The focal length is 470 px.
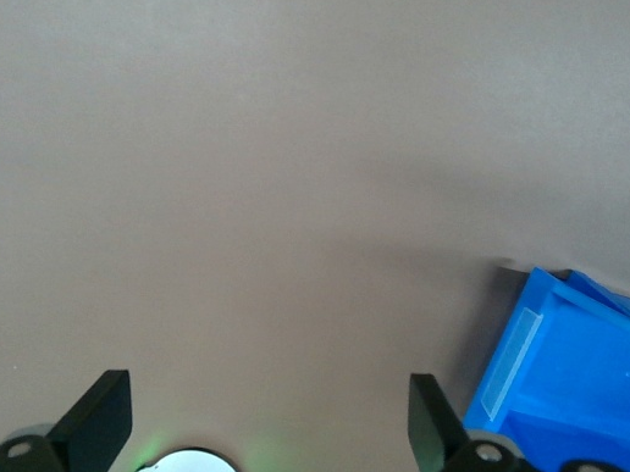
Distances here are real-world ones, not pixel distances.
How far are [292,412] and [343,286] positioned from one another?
0.676 ft

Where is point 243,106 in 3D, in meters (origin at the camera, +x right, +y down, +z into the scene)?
(-0.083, -0.150, 0.541)

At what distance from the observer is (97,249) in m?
0.59

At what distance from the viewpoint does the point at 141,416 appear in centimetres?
67.3

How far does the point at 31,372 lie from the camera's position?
651mm

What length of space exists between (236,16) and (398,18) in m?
0.18

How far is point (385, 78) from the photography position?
532mm

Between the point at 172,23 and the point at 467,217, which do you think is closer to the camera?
the point at 172,23

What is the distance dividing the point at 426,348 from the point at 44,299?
51.2 centimetres

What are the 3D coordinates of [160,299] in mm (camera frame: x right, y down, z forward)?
(-203, 83, 616)

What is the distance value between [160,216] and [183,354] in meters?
0.20

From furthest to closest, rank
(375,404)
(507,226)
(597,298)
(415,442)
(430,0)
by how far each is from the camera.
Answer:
1. (375,404)
2. (507,226)
3. (597,298)
4. (430,0)
5. (415,442)

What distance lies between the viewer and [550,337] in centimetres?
62.5

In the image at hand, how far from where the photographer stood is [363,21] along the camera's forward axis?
1.684 ft

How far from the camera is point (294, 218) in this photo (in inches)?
22.91

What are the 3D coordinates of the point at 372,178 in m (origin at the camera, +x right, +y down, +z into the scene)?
(0.069, -0.069, 0.567)

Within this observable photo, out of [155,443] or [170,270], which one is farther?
[155,443]

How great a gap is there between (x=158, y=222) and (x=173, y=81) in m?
0.17

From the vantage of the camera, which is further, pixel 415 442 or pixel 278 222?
pixel 278 222

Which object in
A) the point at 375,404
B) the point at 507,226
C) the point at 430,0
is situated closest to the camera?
the point at 430,0

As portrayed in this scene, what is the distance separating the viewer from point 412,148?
1.823ft

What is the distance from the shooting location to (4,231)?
0.59 m

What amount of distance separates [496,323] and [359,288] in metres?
0.19
